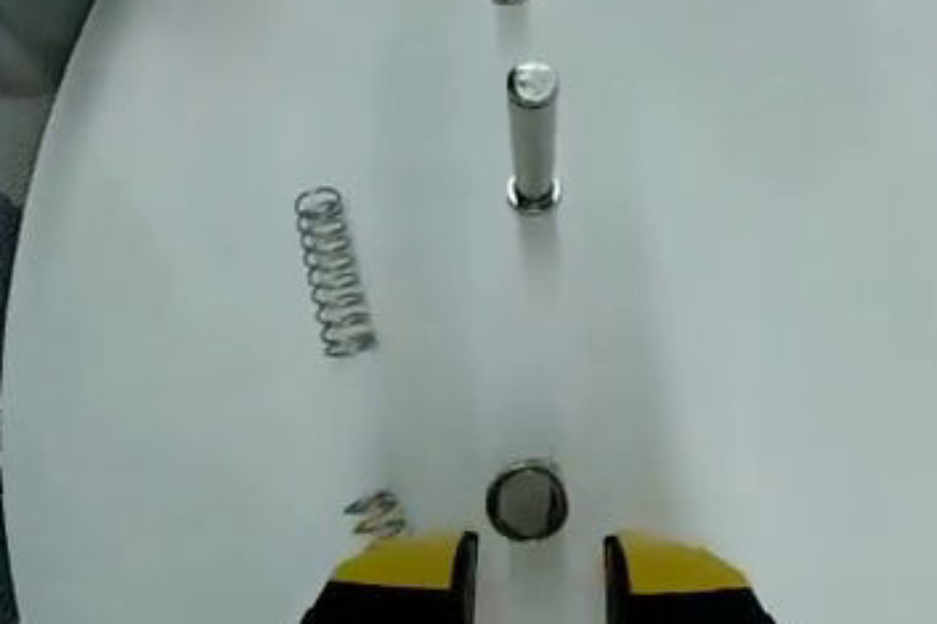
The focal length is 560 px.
The physical width of the sprung pin at pixel 526,500 comes out to 2.3 centimetres.
The camera is separated from the sprung pin at pixel 526,500 by 14.8 centimetres.
